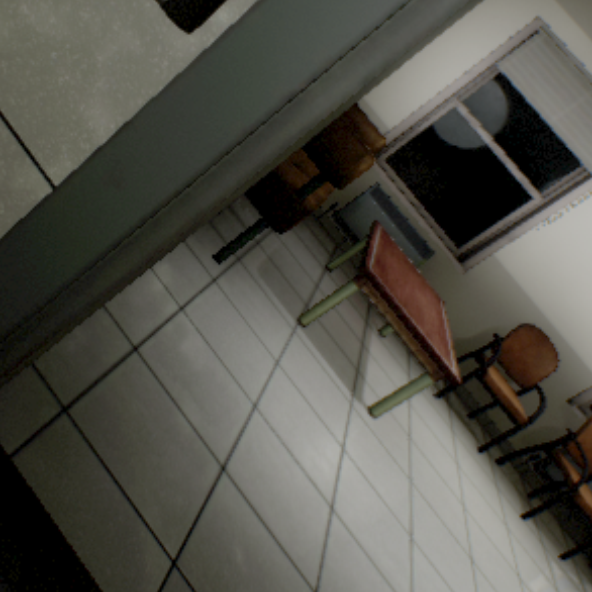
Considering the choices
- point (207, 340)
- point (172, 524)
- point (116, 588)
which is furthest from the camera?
point (207, 340)

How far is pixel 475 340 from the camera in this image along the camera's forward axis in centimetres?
618

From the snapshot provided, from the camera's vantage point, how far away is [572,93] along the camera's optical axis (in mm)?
5470

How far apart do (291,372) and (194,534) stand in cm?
143

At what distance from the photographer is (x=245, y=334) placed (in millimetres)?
3147

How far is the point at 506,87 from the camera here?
18.8ft

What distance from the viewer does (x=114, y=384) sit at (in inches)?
80.3

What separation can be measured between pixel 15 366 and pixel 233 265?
2388 millimetres

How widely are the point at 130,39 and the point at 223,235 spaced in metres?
2.72

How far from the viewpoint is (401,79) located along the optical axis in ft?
18.5

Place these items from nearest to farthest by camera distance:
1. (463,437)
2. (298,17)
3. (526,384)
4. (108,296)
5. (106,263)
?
(298,17) → (106,263) → (108,296) → (463,437) → (526,384)

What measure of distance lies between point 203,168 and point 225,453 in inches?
61.6

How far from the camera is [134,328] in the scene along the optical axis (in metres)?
2.33

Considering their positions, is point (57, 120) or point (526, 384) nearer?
point (57, 120)

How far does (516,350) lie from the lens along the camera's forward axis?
19.2 ft

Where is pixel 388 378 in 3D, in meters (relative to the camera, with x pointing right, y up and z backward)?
(0.58, -0.53, -4.78)

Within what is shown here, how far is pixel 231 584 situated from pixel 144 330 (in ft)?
2.83

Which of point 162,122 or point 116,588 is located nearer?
point 162,122

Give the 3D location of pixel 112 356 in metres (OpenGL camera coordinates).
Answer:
(-0.61, -0.19, -2.11)

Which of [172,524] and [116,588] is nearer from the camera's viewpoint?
[116,588]

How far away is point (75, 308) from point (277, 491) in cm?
160

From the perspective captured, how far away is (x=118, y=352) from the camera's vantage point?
2156 millimetres

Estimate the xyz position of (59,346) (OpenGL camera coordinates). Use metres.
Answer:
(-0.72, -0.15, -1.91)
